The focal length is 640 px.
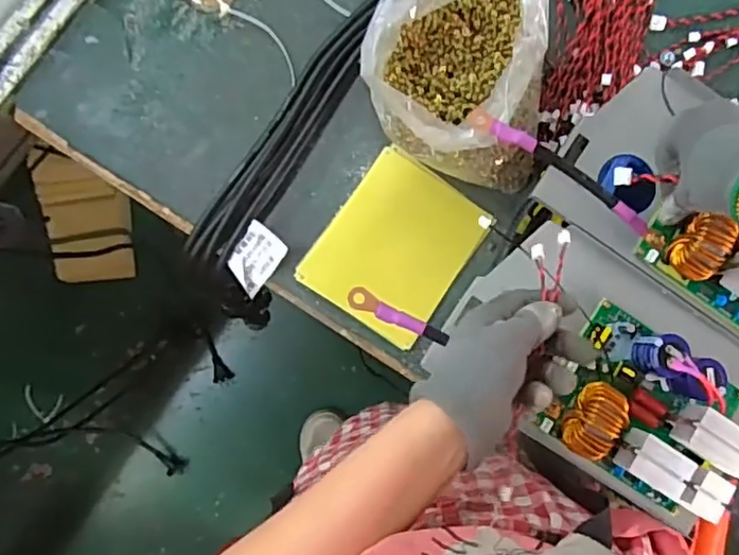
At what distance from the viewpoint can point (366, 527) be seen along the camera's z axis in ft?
1.17

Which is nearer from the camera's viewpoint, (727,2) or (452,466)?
(452,466)

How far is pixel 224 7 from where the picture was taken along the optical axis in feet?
2.09

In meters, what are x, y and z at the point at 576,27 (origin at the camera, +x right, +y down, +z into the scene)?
(0.208, -0.249, 0.620)

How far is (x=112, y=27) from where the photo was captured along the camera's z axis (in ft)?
2.06

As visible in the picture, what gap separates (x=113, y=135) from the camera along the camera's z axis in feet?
2.07

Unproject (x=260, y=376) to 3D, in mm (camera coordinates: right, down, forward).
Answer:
(-205, 197, 1324)

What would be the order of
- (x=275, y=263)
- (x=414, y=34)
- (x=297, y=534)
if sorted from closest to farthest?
1. (x=297, y=534)
2. (x=414, y=34)
3. (x=275, y=263)

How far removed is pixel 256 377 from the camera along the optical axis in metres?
1.32

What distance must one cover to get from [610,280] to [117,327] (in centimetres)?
107.6

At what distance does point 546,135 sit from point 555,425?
0.28 metres

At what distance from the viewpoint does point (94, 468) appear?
1336 millimetres

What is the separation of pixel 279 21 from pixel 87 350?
0.92 metres

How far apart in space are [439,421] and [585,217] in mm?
251

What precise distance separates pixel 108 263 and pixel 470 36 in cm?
98.9

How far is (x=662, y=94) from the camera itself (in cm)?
54.2

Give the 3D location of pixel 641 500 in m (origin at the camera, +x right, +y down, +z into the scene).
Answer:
(0.229, 0.187, 0.504)

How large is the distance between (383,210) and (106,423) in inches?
36.82

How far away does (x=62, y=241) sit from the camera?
1303 millimetres

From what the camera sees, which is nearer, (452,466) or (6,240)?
(452,466)

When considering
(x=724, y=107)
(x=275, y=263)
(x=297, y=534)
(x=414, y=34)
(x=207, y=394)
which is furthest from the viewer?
(x=207, y=394)

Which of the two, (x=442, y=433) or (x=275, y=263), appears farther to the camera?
(x=275, y=263)

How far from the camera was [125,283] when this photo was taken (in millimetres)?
1355
